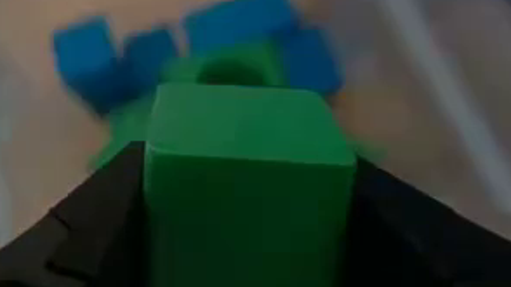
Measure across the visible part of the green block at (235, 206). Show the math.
Real size ≈ 3.0 cm
Edges: (145, 200), (347, 215)
Size in the image = √((347 - 145)² + (215 - 200)²) = 203 px
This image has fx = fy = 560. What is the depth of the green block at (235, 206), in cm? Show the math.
Distance = focal length · real size / size in the image = 560 · 3.0 / 203 = 8.3 cm
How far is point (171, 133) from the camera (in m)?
0.088
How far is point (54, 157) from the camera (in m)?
0.329
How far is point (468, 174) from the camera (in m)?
0.289
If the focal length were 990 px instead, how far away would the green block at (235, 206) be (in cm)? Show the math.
Distance = focal length · real size / size in the image = 990 · 3.0 / 203 = 14.6 cm
